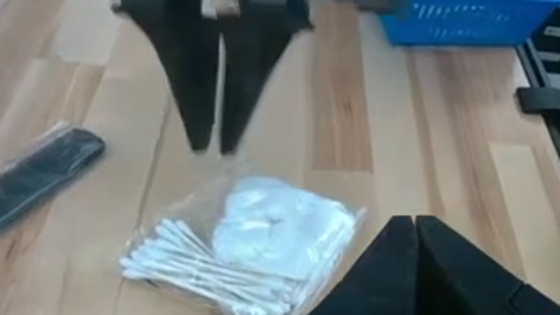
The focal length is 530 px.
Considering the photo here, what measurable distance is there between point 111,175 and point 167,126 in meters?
0.05

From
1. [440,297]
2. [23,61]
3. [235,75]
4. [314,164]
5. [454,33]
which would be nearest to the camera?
[440,297]

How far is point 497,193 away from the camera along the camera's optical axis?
33.3cm

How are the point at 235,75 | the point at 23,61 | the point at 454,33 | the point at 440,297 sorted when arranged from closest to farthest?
the point at 440,297
the point at 235,75
the point at 23,61
the point at 454,33

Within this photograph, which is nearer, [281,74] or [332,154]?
[332,154]

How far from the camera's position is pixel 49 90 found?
14.07 inches

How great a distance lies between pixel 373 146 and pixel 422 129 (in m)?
0.04

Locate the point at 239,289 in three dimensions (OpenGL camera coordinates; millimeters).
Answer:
(-18, -63, -261)

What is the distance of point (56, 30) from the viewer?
39.6cm

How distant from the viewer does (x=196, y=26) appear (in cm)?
27.1

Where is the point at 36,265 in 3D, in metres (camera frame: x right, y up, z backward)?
(-0.115, -0.052, -0.280)

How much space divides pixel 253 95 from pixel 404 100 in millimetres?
156

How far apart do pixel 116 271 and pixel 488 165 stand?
0.786 ft

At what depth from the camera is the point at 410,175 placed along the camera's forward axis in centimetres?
33.7

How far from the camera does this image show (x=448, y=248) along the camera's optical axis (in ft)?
0.28

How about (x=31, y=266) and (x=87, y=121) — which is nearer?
(x=31, y=266)

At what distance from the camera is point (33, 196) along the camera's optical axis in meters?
0.30

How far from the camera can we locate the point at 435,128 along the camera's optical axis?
36.8 cm

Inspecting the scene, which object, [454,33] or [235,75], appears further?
[454,33]

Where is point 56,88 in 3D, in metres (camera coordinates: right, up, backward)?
(-0.137, 0.043, -0.358)

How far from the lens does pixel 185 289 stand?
0.27 m

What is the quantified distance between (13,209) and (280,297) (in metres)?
0.14

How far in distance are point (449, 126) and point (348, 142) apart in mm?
80
